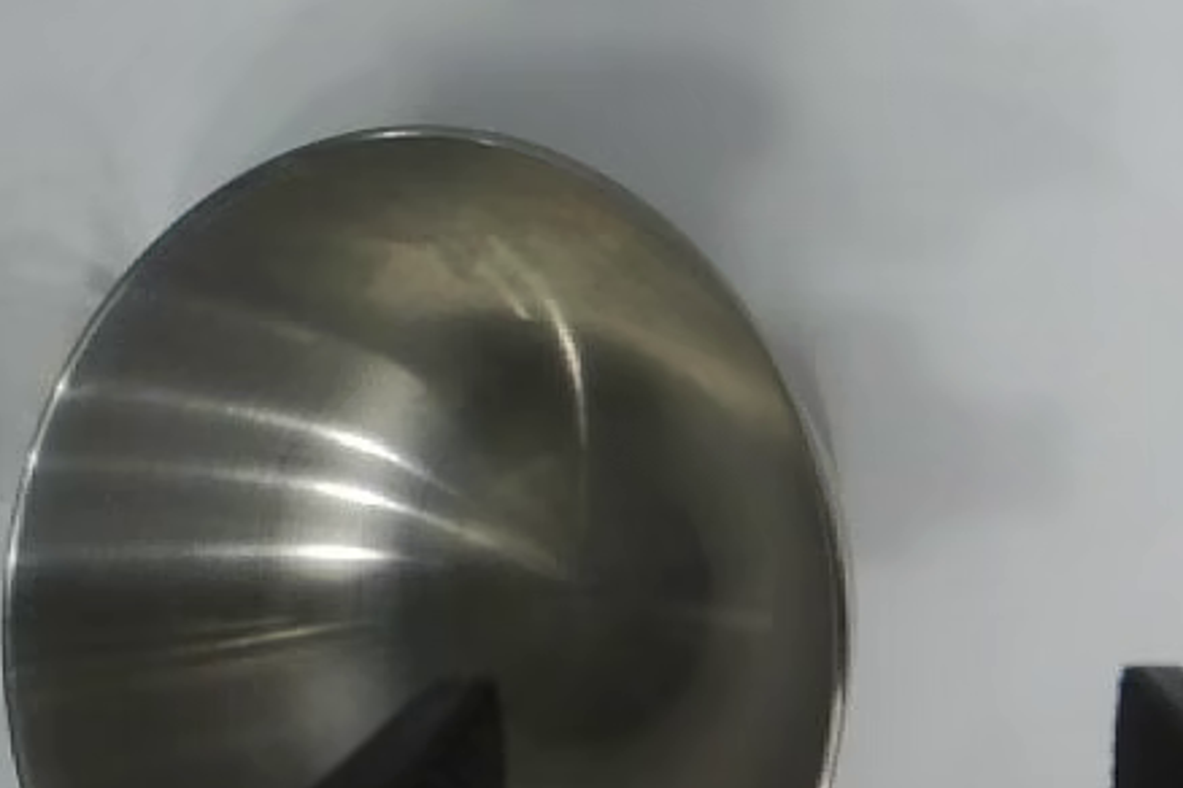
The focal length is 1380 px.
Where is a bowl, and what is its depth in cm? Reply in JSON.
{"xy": [425, 586], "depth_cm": 35.6}
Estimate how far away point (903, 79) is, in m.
0.356
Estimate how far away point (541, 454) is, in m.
0.353
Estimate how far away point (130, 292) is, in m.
0.303
